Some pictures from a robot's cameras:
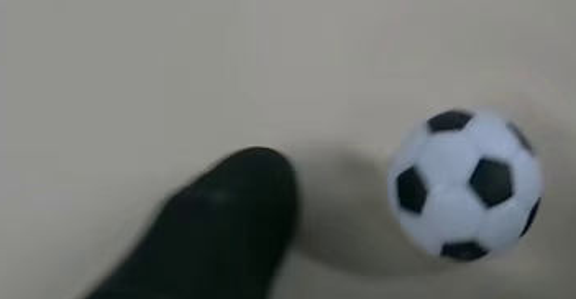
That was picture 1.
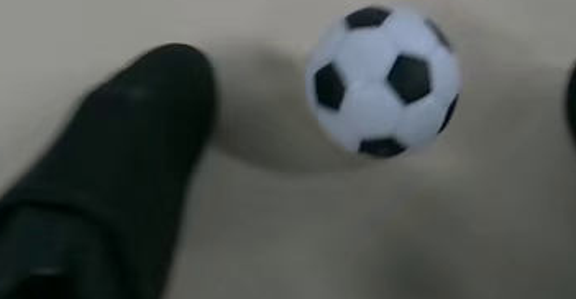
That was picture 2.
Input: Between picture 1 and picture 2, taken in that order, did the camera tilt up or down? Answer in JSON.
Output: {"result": "down"}
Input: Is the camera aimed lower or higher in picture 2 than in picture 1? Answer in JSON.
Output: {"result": "lower"}
